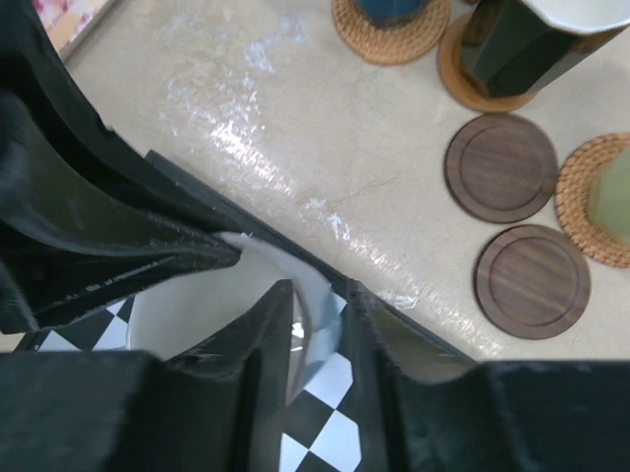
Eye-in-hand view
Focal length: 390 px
Prompt: Are the jaws located left of the black cup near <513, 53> in this frame?
Response: Yep

Prompt: In which horizontal direction in the image should the gripper be moved to increase its clearance from the woven coaster near <395, 44>?
Response: Left

